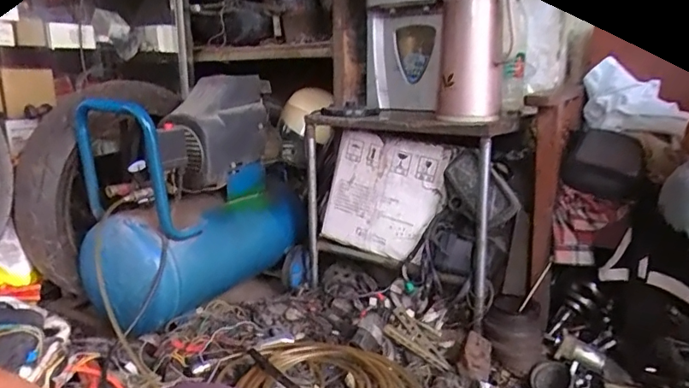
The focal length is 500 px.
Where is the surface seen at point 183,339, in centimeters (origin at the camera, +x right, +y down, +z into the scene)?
(-35.4, 32.0, 109.1)

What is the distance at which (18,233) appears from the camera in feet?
3.814

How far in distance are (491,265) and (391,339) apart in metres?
0.319

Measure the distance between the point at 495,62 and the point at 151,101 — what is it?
2.972 feet

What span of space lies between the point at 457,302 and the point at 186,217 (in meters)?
0.682

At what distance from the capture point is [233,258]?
129.8 centimetres

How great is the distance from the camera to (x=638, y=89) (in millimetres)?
1371

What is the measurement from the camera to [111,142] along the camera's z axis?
4.932ft

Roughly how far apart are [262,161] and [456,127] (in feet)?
1.906

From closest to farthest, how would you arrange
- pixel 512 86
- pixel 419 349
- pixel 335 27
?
pixel 419 349 → pixel 512 86 → pixel 335 27

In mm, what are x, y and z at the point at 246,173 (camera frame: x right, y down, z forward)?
(-267, -55, 1355)

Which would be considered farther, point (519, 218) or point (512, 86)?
point (512, 86)

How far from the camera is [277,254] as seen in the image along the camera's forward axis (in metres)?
1.497

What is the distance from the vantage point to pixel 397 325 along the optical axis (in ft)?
3.755

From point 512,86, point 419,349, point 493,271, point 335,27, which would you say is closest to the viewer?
point 419,349

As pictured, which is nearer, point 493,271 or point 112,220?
point 112,220

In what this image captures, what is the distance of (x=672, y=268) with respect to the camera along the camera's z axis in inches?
41.10

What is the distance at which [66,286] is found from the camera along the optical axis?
1196 millimetres

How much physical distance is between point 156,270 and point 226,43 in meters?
0.950

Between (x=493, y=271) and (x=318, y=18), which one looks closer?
(x=493, y=271)

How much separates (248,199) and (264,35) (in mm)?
677

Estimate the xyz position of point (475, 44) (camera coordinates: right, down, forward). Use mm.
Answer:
(323, -370, 1223)

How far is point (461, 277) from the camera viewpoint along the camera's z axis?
1187 mm
